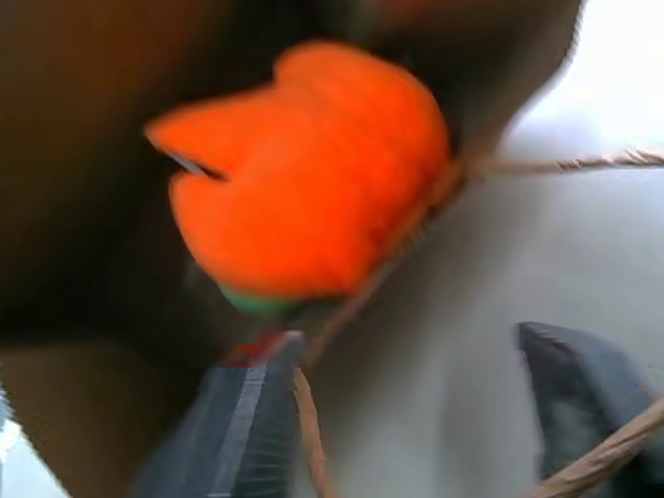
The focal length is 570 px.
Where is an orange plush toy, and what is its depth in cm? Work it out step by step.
Position in the image: (317, 167)
Edges: (185, 242), (437, 109)
Span in the image = √((437 − 185)² + (242 − 109)²) = 285 px
Physical span ≈ 8.3 cm
Depth = focal length × physical span / span in the image = 570 × 8.3 / 285 = 16.6 cm
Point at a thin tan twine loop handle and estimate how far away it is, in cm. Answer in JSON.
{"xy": [567, 485], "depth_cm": 6.5}
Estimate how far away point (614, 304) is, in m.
0.132
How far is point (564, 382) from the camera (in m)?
0.083
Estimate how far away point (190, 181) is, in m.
0.167
